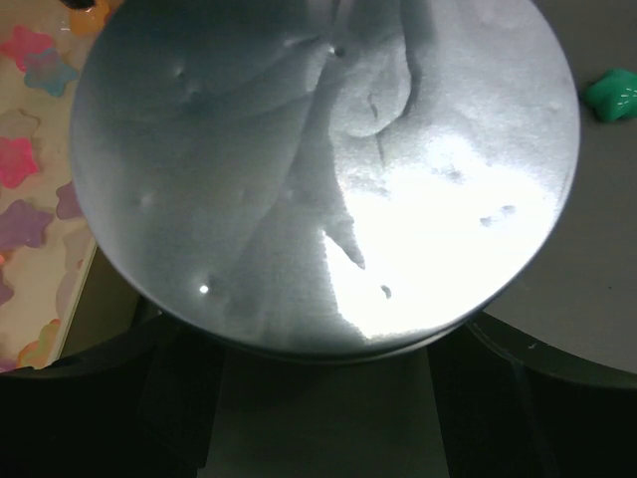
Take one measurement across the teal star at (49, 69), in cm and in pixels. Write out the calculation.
Actual size ≈ 1.8 cm
Opposite edges: (32, 87), (60, 59)
Size in pixels = √((60 − 32)² + (87 − 59)²) = 40 px
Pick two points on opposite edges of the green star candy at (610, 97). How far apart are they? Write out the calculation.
Actual size ≈ 2.2 cm
Opposite edges: (610, 71), (610, 121)
Size in pixels = 121 − 71 = 50 px
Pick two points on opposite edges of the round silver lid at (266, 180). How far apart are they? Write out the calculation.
Actual size ≈ 7.9 cm
Opposite edges: (75, 180), (571, 180)
Size in pixels = 571 − 75 = 496 px
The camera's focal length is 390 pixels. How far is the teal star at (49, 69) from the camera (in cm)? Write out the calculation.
Distance = focal length × actual size ÷ size in pixels = 390 × 1.8 ÷ 40 = 17.6 cm
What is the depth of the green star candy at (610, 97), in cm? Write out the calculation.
Distance = focal length × actual size ÷ size in pixels = 390 × 2.2 ÷ 50 = 17.2 cm
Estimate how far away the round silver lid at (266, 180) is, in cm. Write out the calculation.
Distance = focal length × actual size ÷ size in pixels = 390 × 7.9 ÷ 496 = 6.2 cm
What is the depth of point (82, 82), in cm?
6.5
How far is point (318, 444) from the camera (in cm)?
13.6
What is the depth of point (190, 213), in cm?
6.0
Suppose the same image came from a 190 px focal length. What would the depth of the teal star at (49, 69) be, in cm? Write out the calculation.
Distance = focal length × actual size ÷ size in pixels = 190 × 1.8 ÷ 40 = 8.6 cm
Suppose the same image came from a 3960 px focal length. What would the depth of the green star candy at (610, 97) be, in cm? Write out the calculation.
Distance = focal length × actual size ÷ size in pixels = 3960 × 2.2 ÷ 50 = 174.2 cm
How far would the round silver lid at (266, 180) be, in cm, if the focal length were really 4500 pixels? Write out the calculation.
Distance = focal length × actual size ÷ size in pixels = 4500 × 7.9 ÷ 496 = 71.7 cm
